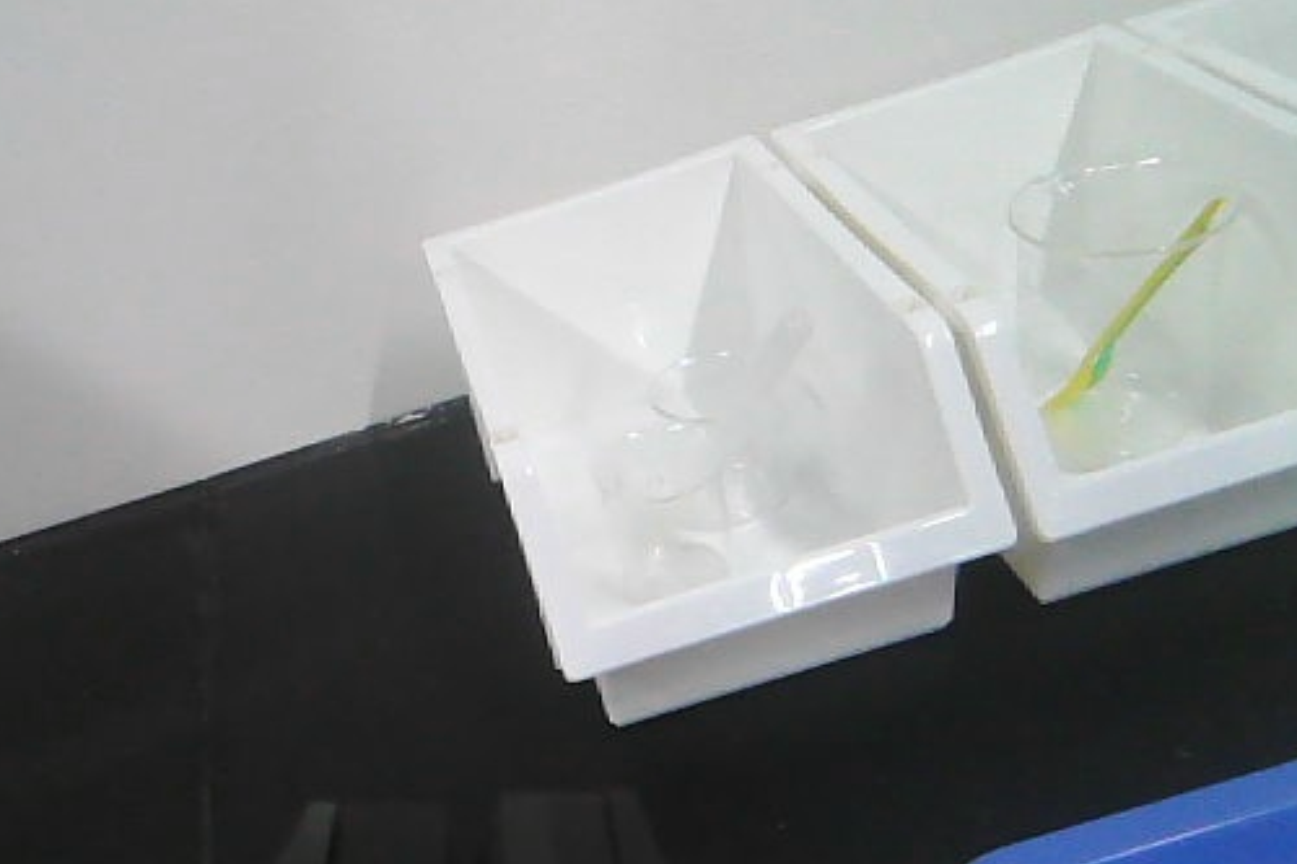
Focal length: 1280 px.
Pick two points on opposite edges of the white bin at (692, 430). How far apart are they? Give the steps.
True size: about 15.4 cm
Edge pixels: (505, 491), (952, 347)
Size in pixels = sqrt((952 - 505)^2 + (491 - 347)^2) = 470 px
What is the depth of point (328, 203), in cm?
61.8
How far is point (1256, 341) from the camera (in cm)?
48.1
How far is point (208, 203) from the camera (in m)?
0.610
